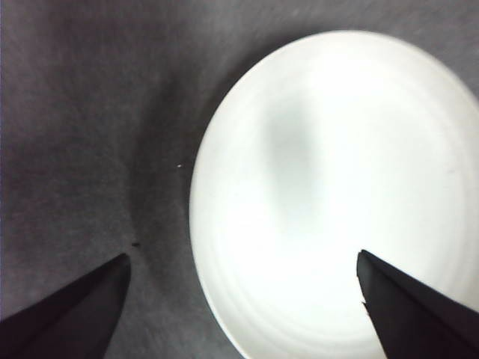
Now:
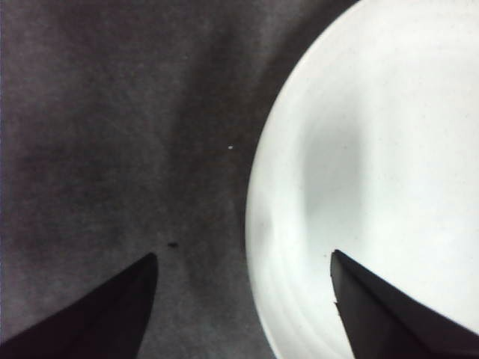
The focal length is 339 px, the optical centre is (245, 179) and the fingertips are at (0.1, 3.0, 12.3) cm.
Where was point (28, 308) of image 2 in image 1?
[16, 302]
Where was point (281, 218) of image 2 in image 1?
[221, 221]
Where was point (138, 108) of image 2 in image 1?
[105, 138]
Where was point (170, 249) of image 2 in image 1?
[133, 248]
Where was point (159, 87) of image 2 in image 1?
[122, 123]
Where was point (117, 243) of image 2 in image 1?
[90, 245]
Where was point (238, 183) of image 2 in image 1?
[186, 193]
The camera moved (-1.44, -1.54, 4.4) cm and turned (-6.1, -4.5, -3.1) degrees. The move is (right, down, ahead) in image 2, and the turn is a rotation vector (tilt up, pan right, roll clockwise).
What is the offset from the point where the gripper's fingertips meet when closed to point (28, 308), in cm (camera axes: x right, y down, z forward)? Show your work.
Match in image 1: (16, 302)
Lens distortion: small
Corrected for the turn = (16, 302) rotated by (6.1, 4.5, 3.1) degrees = (54, 247)
Disparity in y = 247 − 308 = -61 px
Pixels from centre = 247 − 179 = 68 px
Depth = (focal length × move down − pixels from centre × move ahead) / disparity = (339 × (-1.54) − 68 × 4.4) / (-61) = (-522.06 − 299.2) / (-61) = -821.26 / (-61) = 13.5 cm
Right of the camera = (x − centre x) × depth / focal length = (28 − 245) × 13.5 / 339 = -8.6 cm
Down from the camera = (y − centre y) × depth / focal length = (308 − 179) × 13.5 / 339 = 5.1 cm
From the fingertips = (right, down, depth) − fingertips = (-8.6, 5.1, 13.5) − (0.1, 3.0, 12.3) = (-8.7, 2.1, 1.2) cm
Between the fingers? no
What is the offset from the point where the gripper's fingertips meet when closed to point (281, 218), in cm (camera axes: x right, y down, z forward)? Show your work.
Match in image 1: (221, 221)
Lens distortion: small
Corrected for the turn = (221, 221) rotated by (6.1, 4.5, 3.1) degrees = (247, 184)
Disparity in x = 247 − 281 = -34 px
Pixels from centre = 247 − 245 = 2 px
Depth = (focal length × move right − pixels from centre × move ahead) / disparity = (339 × (-1.44) − 2 × 4.4) / (-34) = (-488.16 − 8.8) / (-34) = -496.96 / (-34) = 14.6 cm
Right of the camera = (x − centre x) × depth / focal length = (281 − 245) × 14.6 / 339 = 1.6 cm
Down from the camera = (y − centre y) × depth / focal length = (218 − 179) × 14.6 / 339 = 1.7 cm
From the fingertips = (right, down, depth) − fingertips = (1.6, 1.7, 14.6) − (0.1, 3.0, 12.3) = (1.5, -1.3, 2.3) cm
Between the fingers? no
